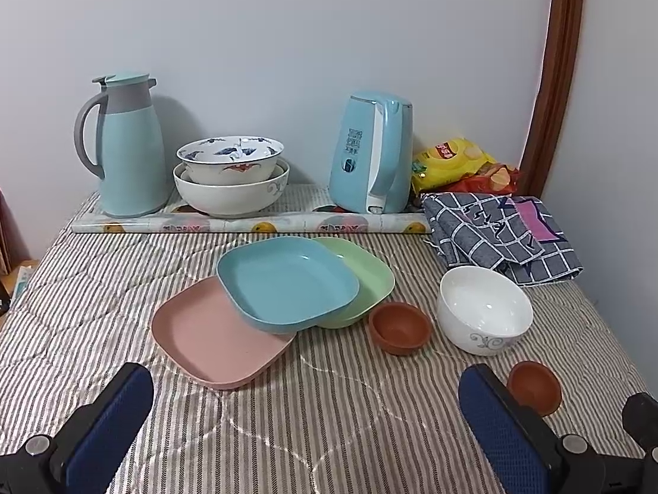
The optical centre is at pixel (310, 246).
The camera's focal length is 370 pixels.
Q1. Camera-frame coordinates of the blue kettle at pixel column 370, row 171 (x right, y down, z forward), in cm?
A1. (10.1, -14.4, 56.3)

